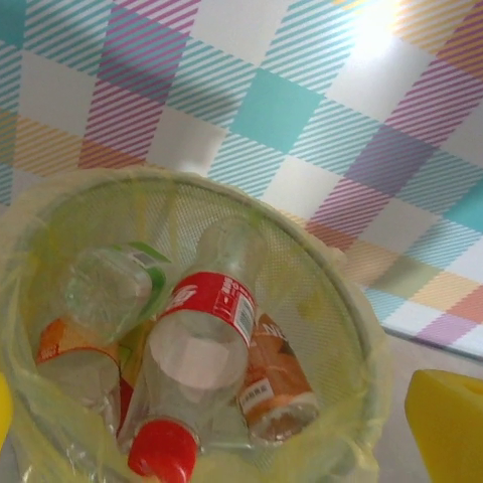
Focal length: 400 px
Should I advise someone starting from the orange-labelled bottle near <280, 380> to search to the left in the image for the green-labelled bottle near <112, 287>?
yes
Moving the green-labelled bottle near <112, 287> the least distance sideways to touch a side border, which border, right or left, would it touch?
left
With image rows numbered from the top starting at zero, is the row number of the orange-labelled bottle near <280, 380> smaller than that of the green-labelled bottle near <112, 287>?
no
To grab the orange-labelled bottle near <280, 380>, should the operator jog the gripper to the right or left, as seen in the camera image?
right
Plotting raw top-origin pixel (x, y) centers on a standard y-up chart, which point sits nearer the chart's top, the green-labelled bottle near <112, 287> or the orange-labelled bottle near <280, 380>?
the orange-labelled bottle
